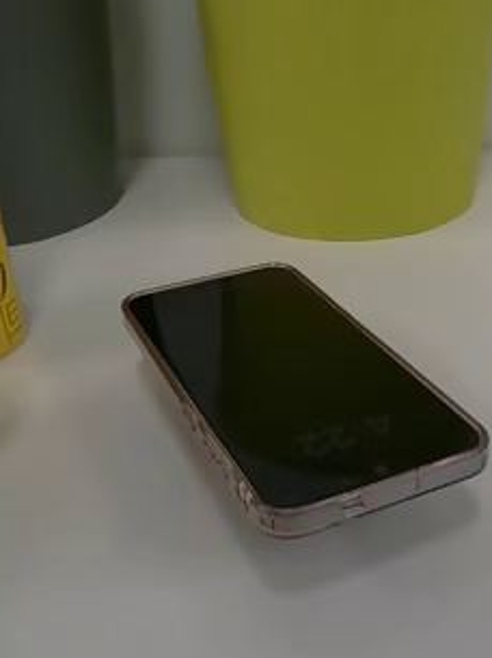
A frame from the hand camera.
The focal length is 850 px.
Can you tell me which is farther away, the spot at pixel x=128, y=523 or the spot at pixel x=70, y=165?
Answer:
The spot at pixel x=70, y=165.
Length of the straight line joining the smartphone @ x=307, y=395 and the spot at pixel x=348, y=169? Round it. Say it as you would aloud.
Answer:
Twenty-two centimetres.
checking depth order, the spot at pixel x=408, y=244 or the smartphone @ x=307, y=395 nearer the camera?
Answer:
The smartphone @ x=307, y=395.
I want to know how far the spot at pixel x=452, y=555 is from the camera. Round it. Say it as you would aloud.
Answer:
Twenty-seven centimetres.
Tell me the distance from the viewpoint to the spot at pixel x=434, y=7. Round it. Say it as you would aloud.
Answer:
Forty-three centimetres.
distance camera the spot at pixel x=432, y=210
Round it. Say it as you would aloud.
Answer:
Fifty centimetres.
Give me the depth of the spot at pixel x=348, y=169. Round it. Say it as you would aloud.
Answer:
Forty-seven centimetres.
